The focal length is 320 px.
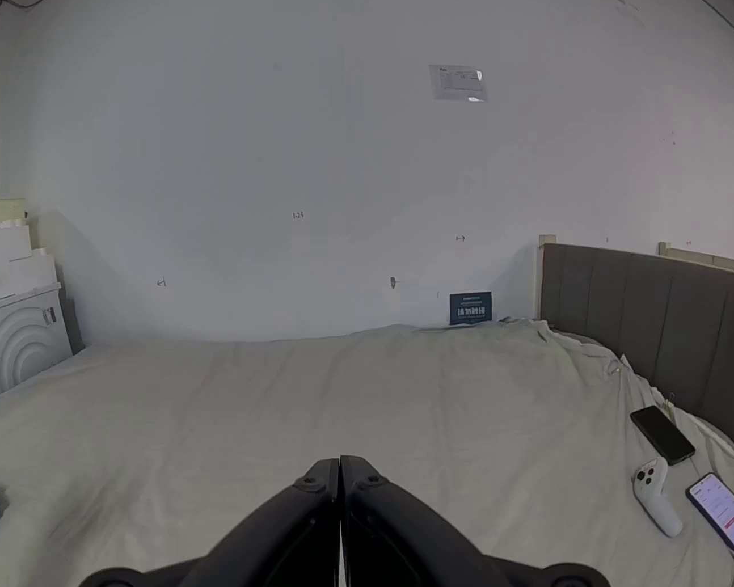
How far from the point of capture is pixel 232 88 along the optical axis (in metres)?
1.076

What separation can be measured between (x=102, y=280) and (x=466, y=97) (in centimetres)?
179.8

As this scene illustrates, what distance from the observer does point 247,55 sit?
1.048m

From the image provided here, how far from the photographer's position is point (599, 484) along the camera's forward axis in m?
0.344

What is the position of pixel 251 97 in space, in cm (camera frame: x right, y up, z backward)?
(-44.5, 79.2, -108.8)

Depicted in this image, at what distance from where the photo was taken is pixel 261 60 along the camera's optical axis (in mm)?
1057

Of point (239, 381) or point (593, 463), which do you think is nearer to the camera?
point (593, 463)

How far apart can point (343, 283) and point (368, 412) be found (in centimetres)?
66.6

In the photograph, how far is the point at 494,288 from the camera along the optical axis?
123.9 centimetres

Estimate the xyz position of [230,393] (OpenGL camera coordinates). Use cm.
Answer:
(-33.9, -24.6, -72.4)

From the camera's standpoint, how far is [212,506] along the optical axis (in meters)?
0.367

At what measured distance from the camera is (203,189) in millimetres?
1151

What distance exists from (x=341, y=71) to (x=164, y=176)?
83.8 centimetres

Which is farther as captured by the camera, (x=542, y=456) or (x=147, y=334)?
(x=147, y=334)

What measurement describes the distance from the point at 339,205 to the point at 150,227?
822mm

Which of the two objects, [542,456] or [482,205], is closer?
[542,456]

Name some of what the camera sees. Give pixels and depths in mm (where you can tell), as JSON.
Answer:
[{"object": "white handheld controller", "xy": [654, 495]}, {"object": "bed", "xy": [274, 416], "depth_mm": 624}]

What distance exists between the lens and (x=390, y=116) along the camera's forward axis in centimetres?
111.9
